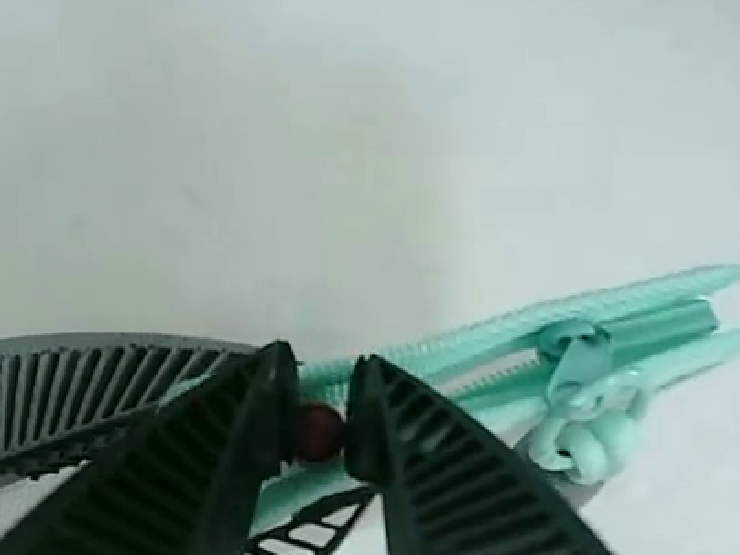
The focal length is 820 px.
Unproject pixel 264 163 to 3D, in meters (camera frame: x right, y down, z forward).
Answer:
(-0.046, -0.050, 0.358)

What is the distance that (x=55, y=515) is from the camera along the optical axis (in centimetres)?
9.1

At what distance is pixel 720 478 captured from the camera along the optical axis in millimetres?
358

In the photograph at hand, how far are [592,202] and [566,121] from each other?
0.040 meters

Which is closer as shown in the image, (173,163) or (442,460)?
(442,460)

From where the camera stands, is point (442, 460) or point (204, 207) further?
point (204, 207)

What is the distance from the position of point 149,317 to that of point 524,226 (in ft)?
0.548

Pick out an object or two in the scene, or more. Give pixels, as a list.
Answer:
- teal zip slider [579,361]
- mint-green zip pouch [598,308]

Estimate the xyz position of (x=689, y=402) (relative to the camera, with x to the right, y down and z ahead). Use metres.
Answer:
(0.136, 0.053, 0.362)

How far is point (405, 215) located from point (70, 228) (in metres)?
0.143

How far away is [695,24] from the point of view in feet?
1.314

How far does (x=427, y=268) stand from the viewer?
358 millimetres

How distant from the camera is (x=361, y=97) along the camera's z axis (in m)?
0.370

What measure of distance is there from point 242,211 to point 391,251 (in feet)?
0.218

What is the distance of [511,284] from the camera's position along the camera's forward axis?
14.24 inches

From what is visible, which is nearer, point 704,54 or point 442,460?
point 442,460

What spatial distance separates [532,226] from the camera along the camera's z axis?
1.210ft

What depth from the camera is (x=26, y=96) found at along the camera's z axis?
35.0 cm
